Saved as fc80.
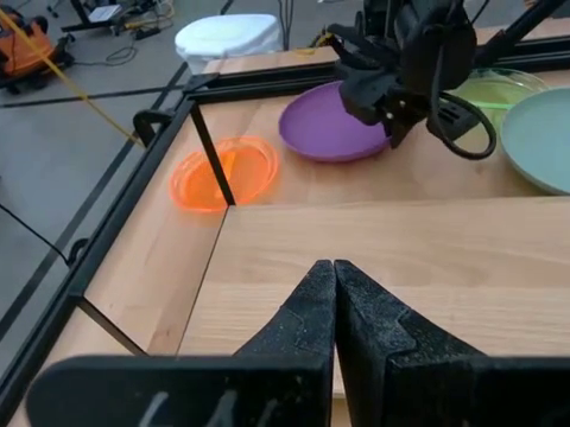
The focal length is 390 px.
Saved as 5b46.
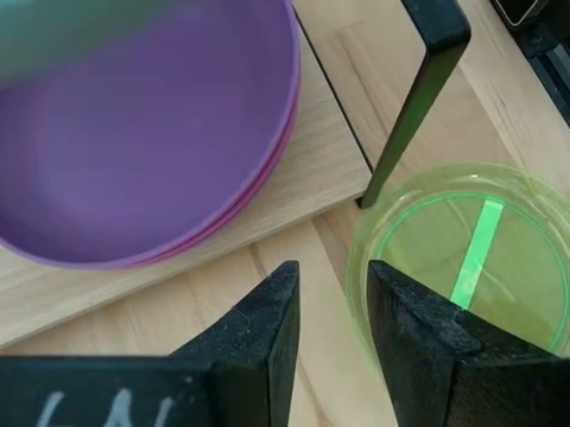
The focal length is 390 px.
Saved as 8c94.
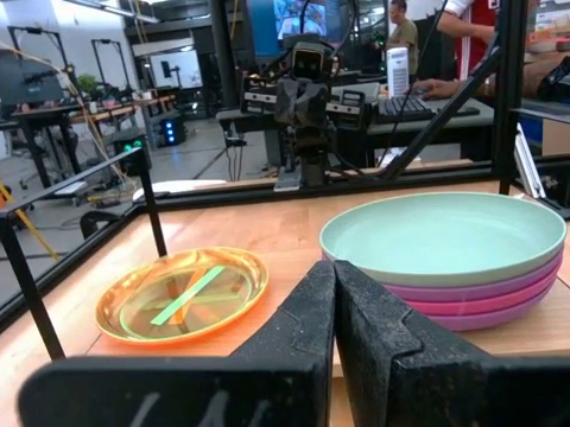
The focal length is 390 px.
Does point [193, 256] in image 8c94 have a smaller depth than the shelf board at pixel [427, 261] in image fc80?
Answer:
no
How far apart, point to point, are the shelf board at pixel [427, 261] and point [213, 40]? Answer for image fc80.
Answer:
approx. 1.448 m
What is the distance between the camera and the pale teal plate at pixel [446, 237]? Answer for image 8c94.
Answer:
approx. 0.375 m
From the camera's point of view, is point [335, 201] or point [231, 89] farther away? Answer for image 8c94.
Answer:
point [231, 89]
